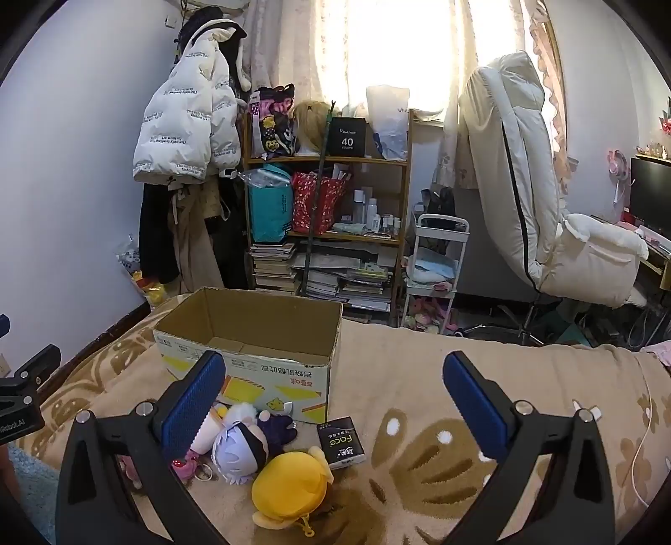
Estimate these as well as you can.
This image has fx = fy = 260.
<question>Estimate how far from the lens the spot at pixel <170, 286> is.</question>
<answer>103.8 centimeters</answer>
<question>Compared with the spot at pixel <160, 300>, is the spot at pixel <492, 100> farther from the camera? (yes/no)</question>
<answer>no</answer>
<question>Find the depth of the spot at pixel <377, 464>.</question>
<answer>25.2 centimeters</answer>
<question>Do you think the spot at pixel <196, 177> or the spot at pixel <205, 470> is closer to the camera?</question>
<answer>the spot at pixel <205, 470></answer>
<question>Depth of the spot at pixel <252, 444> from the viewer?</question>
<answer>22.0 centimeters</answer>
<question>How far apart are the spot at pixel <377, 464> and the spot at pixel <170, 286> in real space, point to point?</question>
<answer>115.0 centimeters</answer>
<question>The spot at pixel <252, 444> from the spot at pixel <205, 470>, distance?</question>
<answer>9.6 centimeters</answer>
